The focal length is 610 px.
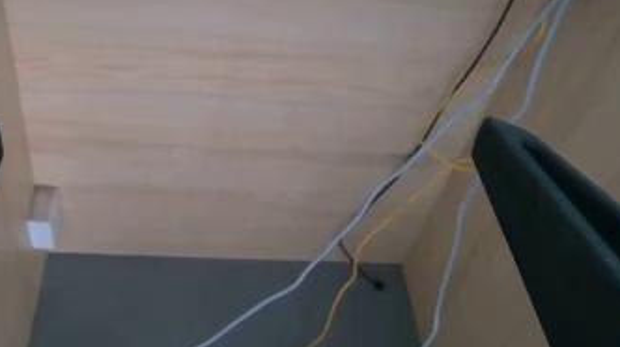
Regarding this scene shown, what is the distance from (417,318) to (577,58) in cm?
61.1

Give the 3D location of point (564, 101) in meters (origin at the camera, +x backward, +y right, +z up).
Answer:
(-0.887, 0.331, 0.096)

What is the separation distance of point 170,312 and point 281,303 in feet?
0.713

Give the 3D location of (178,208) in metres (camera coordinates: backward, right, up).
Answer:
(-1.138, -0.250, -0.067)

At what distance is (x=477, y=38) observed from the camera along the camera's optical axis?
95.4 centimetres

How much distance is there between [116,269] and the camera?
3.842 ft

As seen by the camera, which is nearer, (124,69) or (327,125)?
(124,69)

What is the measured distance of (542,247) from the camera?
0.114m

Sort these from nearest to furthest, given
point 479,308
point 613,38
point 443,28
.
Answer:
point 613,38 → point 443,28 → point 479,308

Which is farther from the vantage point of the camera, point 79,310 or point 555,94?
point 79,310

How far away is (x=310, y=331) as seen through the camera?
3.945 feet

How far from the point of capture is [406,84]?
100.0 centimetres

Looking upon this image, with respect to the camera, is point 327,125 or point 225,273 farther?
point 225,273

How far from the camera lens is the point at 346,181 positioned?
3.772 feet

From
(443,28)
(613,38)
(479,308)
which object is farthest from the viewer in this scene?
(479,308)

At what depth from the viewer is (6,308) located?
884 millimetres

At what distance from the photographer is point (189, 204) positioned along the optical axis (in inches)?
44.60

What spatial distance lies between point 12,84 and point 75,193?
0.287 metres

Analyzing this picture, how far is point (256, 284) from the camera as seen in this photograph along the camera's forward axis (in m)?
1.229

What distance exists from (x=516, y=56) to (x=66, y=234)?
0.846m

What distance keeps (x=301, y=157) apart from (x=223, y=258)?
30.5 centimetres

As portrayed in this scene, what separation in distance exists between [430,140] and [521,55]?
20.4 cm

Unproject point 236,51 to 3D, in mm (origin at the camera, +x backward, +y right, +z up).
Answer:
(-898, -111, 179)
